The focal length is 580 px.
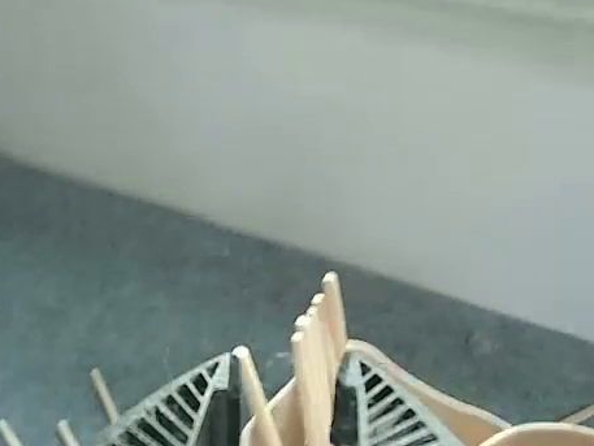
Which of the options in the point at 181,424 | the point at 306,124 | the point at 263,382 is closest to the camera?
the point at 181,424

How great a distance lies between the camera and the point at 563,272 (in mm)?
438

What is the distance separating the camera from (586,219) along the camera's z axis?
1.329ft

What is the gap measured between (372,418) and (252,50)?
0.371 meters

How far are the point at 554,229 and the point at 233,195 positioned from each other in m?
0.267

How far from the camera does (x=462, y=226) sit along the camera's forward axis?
1.481 feet

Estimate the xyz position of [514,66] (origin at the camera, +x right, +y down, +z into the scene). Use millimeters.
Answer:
(130, -93, 364)

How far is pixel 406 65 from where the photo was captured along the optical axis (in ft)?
1.286

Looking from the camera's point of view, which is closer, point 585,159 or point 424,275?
point 585,159

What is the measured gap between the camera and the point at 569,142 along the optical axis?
37.8 cm

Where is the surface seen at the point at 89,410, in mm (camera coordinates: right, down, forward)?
(-140, 126, 384)

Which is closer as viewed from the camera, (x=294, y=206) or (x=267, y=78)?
(x=267, y=78)

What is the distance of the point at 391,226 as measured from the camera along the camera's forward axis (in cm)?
47.9

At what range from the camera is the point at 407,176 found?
0.444 meters

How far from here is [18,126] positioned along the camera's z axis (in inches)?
23.98

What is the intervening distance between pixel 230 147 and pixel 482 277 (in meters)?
0.233

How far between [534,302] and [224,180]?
27.9 cm

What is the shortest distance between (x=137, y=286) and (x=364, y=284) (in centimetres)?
19.2

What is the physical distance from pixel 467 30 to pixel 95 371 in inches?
13.04

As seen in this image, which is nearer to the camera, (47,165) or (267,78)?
(267,78)

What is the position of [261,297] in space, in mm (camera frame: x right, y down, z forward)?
(-29, 61, 481)

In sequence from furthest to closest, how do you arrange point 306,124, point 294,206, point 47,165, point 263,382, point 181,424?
point 47,165, point 294,206, point 306,124, point 263,382, point 181,424

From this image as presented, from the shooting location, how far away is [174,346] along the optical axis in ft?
1.423
